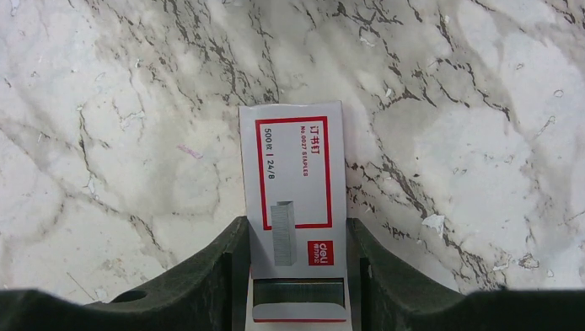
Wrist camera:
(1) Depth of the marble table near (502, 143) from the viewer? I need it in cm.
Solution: 14.1 cm.
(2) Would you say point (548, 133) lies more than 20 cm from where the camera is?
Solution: No.
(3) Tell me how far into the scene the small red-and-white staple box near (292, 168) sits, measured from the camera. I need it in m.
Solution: 0.141 m.
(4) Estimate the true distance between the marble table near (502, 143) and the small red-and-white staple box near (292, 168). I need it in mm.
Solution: 84 mm.
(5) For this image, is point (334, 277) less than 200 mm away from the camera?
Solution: Yes.
